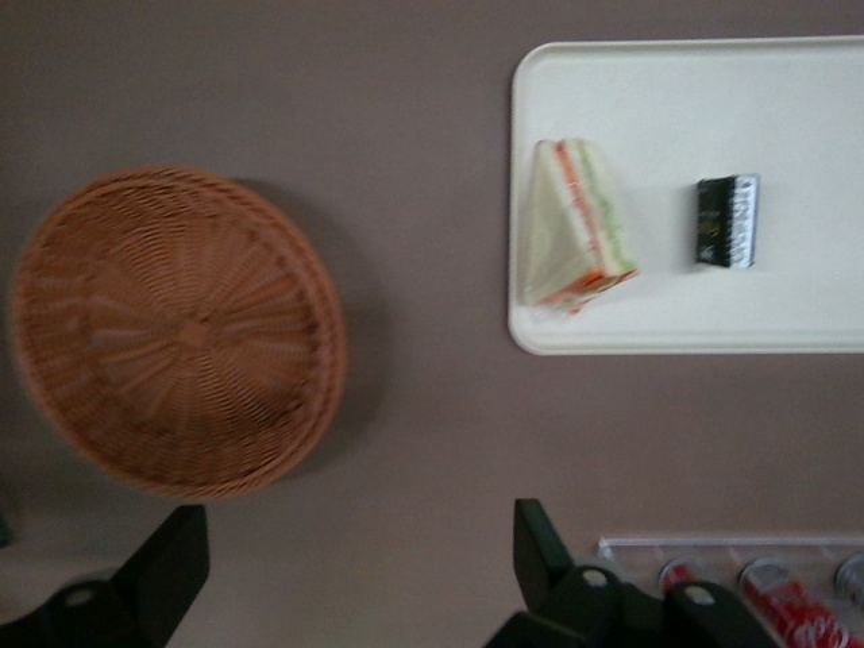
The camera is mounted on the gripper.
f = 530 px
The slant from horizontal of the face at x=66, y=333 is 56 degrees.
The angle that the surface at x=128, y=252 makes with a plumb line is 88 degrees.
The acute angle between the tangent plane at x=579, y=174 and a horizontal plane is 6 degrees.
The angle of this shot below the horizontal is 79 degrees.
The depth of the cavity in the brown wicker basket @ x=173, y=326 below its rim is 46 mm.
